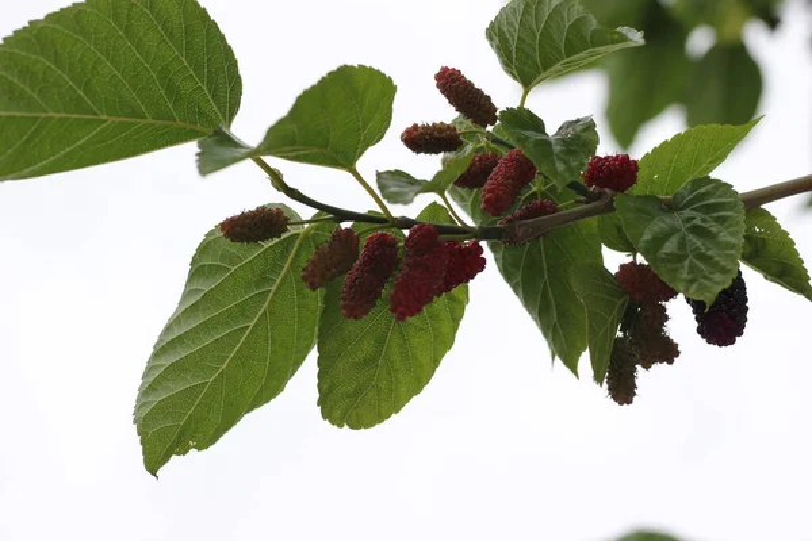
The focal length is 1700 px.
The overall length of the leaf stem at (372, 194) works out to 0.019m.
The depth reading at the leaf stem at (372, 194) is 0.485m.
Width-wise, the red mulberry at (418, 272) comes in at 0.011m.
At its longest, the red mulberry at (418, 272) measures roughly 0.027m.
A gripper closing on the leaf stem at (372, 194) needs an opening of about 0.002m.
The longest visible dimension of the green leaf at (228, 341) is 0.089m.
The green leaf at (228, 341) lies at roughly 0.523m from the camera.
